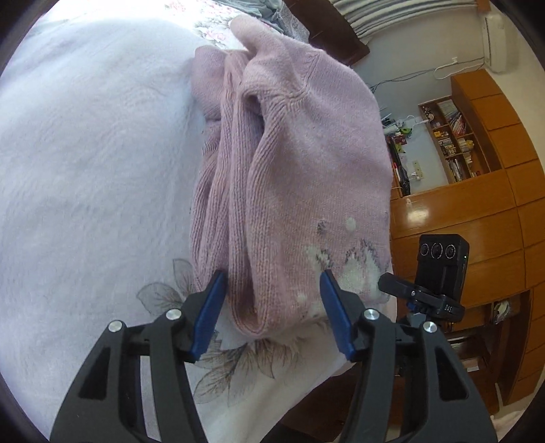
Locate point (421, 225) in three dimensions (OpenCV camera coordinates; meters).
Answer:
(1.346, 0.012, 1.567)

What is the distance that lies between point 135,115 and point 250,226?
0.121 m

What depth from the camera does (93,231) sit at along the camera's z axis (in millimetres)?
87

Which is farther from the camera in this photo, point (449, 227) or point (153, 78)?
point (449, 227)

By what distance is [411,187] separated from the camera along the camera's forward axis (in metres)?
2.091

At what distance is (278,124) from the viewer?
0.106 metres

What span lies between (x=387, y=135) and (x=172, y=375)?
2.668 metres

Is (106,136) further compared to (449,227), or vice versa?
(449,227)

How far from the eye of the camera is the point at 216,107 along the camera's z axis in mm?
143

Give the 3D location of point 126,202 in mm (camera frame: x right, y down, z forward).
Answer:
(-91, -13, 105)

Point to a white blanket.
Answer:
[85, 152]

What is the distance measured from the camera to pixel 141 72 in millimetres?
114

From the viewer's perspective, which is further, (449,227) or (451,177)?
(451,177)

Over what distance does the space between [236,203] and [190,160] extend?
0.066 m

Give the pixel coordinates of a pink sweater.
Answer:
[289,152]

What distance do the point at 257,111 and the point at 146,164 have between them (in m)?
0.081

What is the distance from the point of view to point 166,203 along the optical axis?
0.126 m

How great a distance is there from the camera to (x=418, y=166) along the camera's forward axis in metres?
2.071

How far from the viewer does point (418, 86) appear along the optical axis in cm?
157.6
